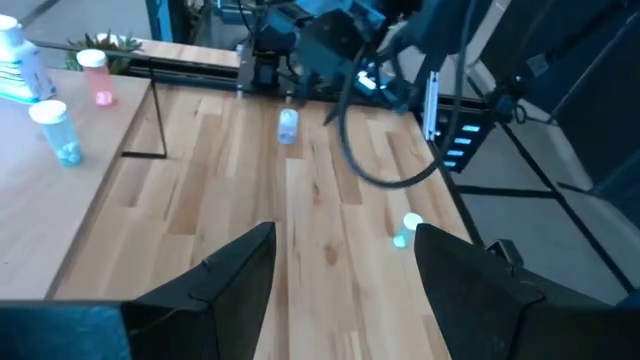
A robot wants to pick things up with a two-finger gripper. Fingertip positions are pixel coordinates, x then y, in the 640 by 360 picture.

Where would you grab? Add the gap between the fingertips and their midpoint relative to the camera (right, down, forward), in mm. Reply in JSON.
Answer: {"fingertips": [[274, 126], [299, 128]], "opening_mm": 46, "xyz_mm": [-65, -104, 607]}

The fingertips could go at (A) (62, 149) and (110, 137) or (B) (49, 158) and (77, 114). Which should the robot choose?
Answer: B

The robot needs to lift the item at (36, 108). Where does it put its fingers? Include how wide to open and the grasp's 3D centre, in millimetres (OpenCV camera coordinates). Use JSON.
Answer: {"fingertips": [[43, 152], [74, 118]], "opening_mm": 51, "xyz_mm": [-248, -46, 303]}

